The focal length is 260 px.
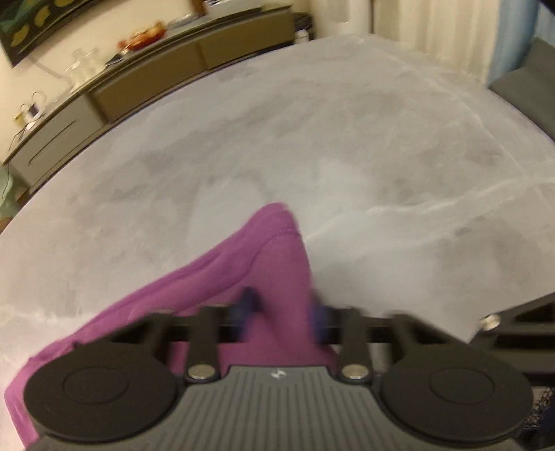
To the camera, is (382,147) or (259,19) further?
(259,19)

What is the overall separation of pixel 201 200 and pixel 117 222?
4.46 inches

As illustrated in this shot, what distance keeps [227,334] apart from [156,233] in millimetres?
207

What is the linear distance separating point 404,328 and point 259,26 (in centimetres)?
150.6

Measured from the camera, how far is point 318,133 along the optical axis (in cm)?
35.3

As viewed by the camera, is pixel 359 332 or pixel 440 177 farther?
pixel 440 177

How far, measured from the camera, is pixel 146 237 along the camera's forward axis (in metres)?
0.26

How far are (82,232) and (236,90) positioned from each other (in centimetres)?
37.3

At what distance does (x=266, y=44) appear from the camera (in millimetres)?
1146

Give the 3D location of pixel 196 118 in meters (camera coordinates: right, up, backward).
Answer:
(-0.140, 0.200, -0.393)

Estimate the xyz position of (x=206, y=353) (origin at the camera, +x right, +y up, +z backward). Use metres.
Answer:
(-0.022, -0.035, -0.070)

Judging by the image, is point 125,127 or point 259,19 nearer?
point 125,127

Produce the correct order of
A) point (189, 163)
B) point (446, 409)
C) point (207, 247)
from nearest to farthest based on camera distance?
point (446, 409) < point (207, 247) < point (189, 163)

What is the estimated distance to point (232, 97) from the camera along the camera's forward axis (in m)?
0.43

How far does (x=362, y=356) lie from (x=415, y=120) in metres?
0.40

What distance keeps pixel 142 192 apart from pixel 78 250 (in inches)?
4.53

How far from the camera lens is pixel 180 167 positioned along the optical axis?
12.70 inches

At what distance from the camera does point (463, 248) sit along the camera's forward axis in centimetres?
22.6

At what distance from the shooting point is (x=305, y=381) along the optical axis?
0.06 meters

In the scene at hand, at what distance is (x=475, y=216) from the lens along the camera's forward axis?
0.24 meters

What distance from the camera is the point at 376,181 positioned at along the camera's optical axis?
29.5cm

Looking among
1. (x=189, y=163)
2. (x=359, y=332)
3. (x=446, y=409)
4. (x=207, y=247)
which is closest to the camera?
(x=446, y=409)

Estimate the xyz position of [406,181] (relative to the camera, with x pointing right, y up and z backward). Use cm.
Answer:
(15.6, 6.8, -29.0)
